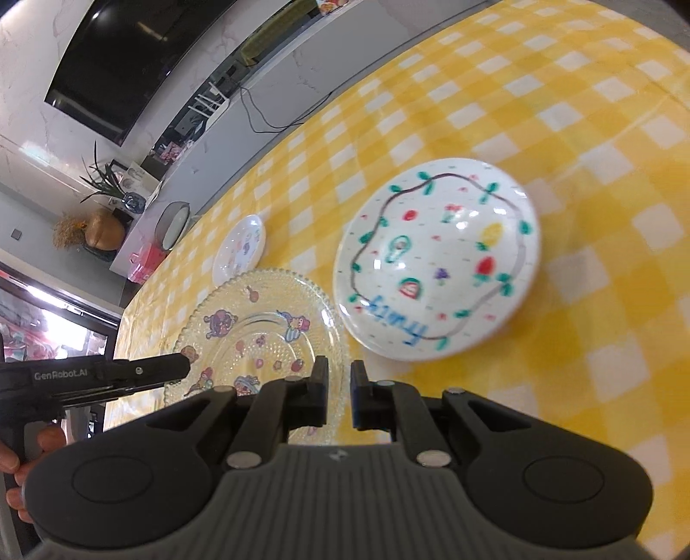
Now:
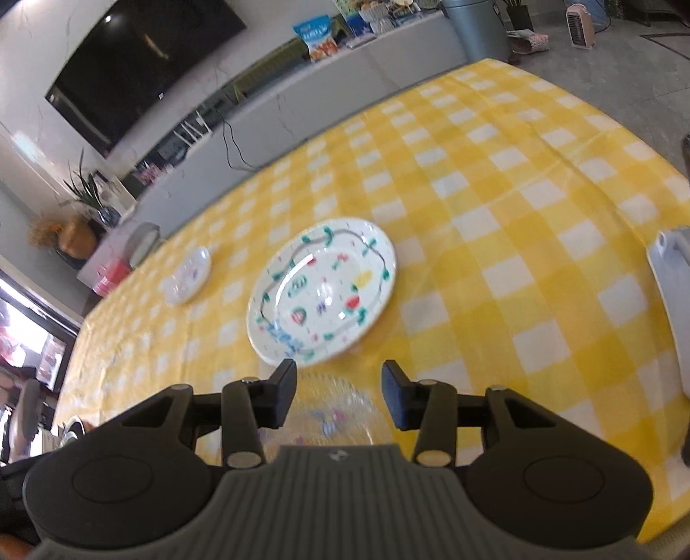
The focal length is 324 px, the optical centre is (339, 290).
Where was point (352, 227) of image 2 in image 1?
[457, 169]
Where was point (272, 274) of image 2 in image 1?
[358, 236]
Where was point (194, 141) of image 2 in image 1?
[212, 112]
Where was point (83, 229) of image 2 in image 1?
[109, 221]
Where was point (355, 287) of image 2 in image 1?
[482, 246]
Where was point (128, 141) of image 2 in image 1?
[141, 125]
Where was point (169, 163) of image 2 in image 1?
[189, 138]
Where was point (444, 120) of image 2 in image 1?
[521, 47]
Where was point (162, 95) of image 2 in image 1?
[169, 74]
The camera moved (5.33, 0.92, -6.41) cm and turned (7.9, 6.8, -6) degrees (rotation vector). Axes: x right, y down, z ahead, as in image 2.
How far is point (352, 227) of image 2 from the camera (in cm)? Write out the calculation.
Match in image 1: (457, 169)
Lens distortion: too large to triangulate
Depth by eye ≈ 28.4 cm
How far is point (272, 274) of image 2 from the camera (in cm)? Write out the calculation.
Match in image 1: (358, 236)
Lens distortion: small
With the camera's turn undone = (358, 236) rotated by (-7.9, -6.8, 6) degrees = (323, 281)
Disparity in x = 323 - 272 = 51 px
Pixels from centre = 323 - 339 = -16 px
Depth = (focal length × move right - pixels from centre × move ahead) / disparity = (324 × 5.33 - (-16) × (-6.41)) / 51 = (1726.92 - 102.56) / 51 = 1624.36 / 51 = 31.9 cm
